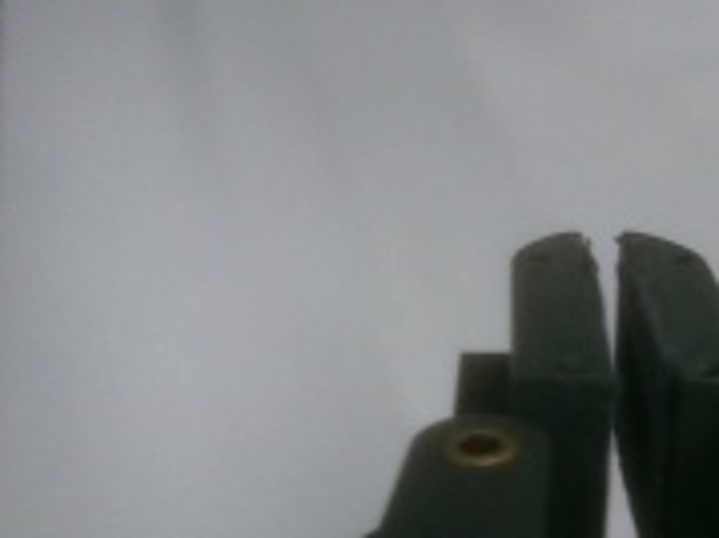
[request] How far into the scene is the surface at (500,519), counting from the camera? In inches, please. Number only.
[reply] 2.3
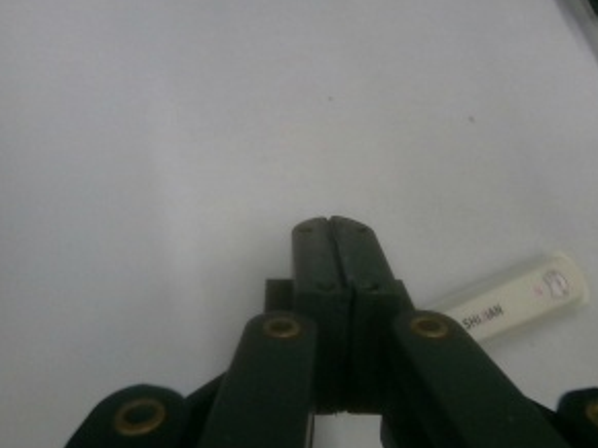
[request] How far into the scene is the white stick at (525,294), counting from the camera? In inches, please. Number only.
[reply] 4.7
